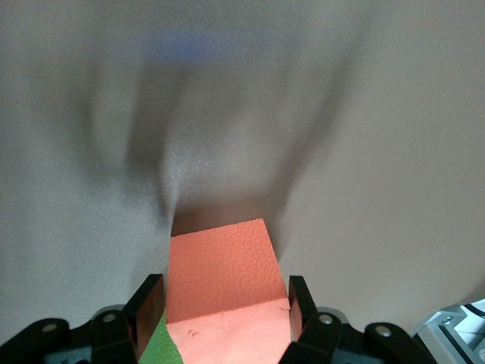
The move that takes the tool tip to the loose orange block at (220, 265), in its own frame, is 0 cm to the left, 2 cm up and 1 cm back.
